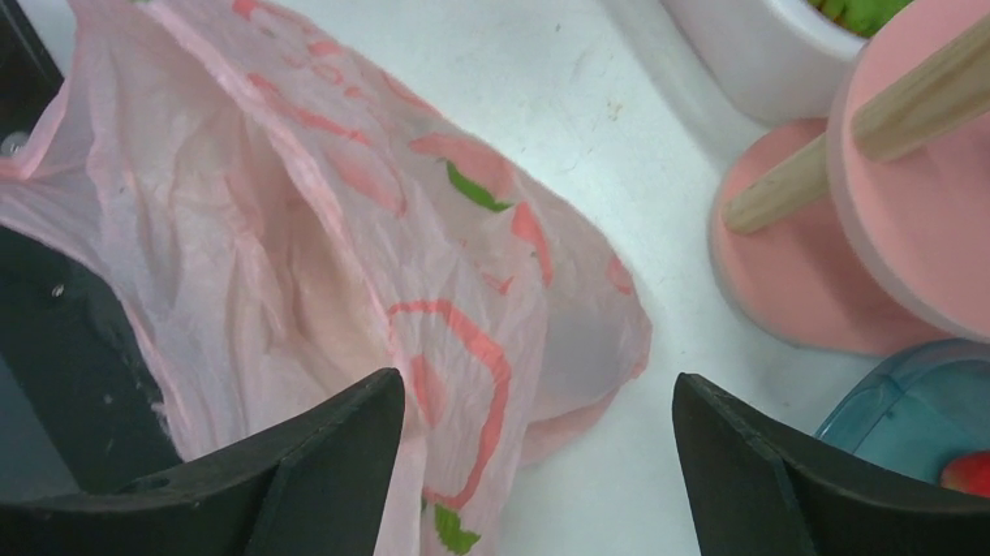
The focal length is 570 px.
<question>Looking at the gripper, is the pink bag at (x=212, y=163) off to its left or its right?</question>
<answer>Left.</answer>
<question>Camera-to-pink bag range?</question>
<answer>13.0 inches.</answer>
